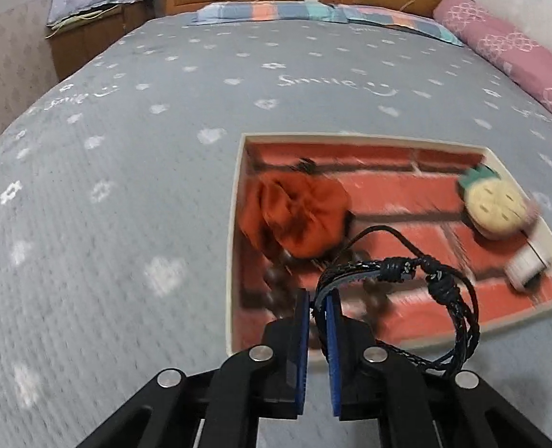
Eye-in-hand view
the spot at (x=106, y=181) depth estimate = 32.4 cm
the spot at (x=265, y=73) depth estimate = 55.5 cm
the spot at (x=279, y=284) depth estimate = 21.2 cm
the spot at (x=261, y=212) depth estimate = 20.7 cm
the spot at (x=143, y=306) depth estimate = 21.7 cm
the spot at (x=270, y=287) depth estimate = 21.1 cm
